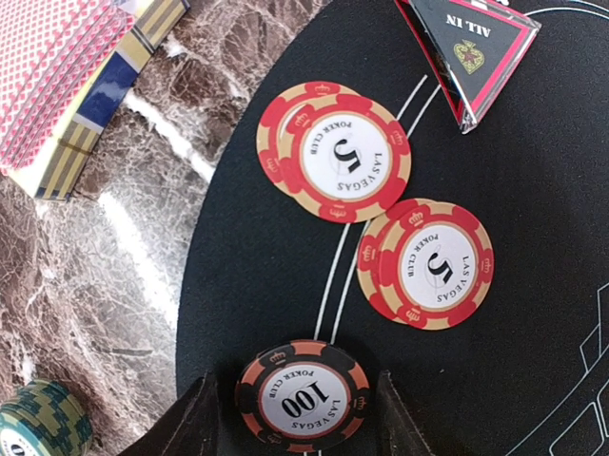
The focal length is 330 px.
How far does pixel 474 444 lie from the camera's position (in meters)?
0.097

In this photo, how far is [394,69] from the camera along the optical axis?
10.0 cm

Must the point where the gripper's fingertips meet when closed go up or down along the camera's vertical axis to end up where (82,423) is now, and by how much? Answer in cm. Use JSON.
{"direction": "down", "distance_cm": 2.7}

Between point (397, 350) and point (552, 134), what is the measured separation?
104mm

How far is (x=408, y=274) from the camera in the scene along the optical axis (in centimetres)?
9.2

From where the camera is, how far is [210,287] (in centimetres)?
9.9

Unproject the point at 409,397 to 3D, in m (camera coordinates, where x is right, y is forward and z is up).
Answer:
(0.031, 0.077, -0.046)

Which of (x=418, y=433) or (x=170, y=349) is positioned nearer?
(x=418, y=433)

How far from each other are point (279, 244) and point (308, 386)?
4.4cm

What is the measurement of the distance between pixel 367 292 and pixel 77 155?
4.28 inches

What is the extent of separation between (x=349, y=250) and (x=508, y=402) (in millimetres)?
92

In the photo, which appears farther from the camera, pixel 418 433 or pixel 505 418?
pixel 505 418

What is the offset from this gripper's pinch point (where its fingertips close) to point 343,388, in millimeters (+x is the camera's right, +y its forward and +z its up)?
(14, -6, 5)

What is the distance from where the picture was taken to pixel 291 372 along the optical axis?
8.8 centimetres

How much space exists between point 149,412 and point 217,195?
0.085 m

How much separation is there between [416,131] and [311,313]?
0.068 metres

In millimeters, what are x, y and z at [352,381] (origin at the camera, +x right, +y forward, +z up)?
(17, 88, -45)

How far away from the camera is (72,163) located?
95 millimetres

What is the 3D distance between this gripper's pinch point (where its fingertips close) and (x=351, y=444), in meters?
0.032

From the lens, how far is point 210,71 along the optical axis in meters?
0.103

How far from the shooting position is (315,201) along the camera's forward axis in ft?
0.305

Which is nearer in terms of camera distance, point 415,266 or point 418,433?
point 418,433

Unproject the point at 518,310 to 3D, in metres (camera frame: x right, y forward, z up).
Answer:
(0.081, 0.098, -0.030)

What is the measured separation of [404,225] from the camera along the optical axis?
0.304 ft

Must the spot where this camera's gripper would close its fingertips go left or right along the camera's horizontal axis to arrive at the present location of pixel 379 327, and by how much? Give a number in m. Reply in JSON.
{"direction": "right", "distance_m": 0.026}
